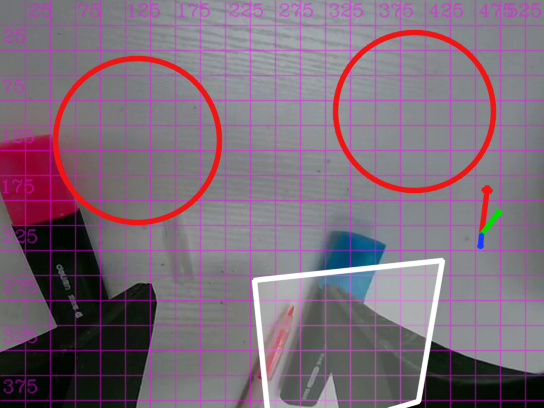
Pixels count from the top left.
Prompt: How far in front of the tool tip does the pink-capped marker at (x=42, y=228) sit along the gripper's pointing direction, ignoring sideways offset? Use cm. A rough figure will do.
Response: approx. 3 cm

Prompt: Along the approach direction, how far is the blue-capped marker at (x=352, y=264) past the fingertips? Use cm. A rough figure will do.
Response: approx. 4 cm

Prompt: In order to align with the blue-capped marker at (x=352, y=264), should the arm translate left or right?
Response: right

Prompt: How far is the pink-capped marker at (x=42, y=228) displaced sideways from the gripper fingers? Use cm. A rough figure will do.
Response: left by 8 cm

